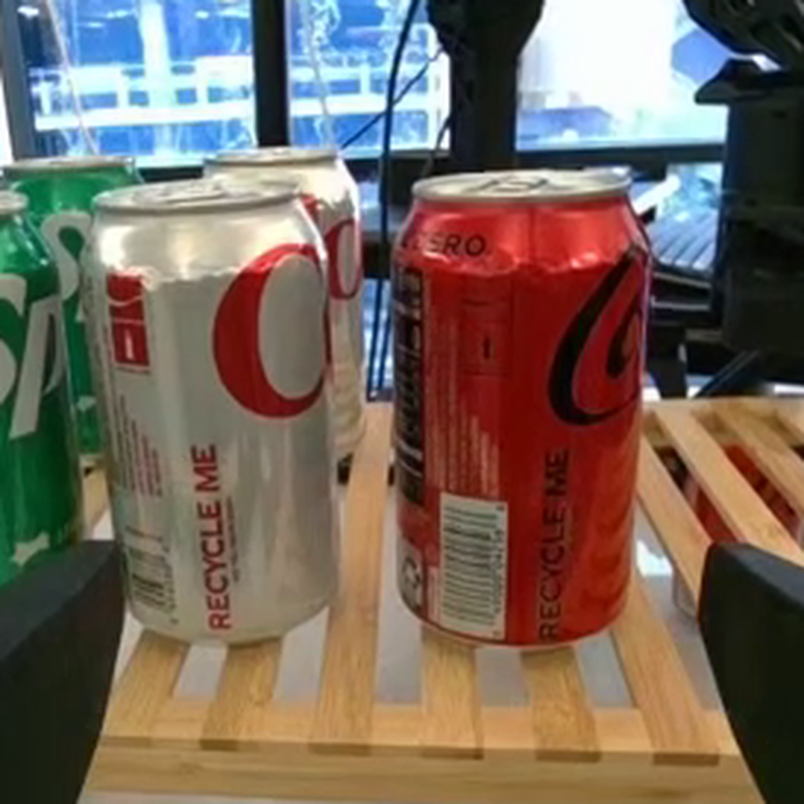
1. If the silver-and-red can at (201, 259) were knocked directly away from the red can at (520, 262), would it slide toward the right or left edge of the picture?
Left.
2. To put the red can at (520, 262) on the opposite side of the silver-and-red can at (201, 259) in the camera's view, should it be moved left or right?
Left.
